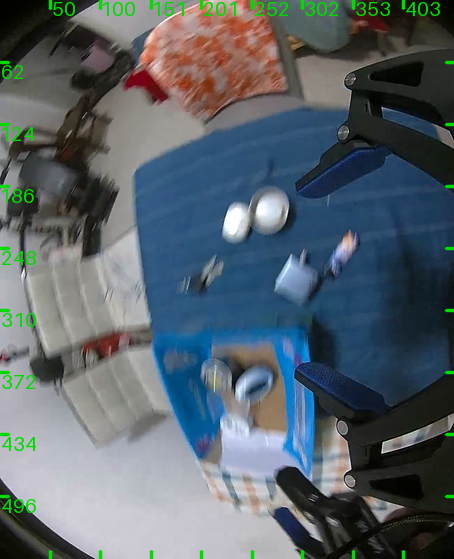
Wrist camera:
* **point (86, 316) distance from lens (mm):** 823
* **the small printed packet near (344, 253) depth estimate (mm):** 302
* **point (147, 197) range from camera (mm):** 414
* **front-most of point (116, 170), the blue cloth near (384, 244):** blue cloth near (384, 244)
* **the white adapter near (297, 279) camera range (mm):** 316
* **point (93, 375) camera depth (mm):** 765
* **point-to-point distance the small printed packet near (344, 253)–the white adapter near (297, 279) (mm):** 87
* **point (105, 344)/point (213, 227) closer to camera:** point (213, 227)
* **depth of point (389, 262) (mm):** 283
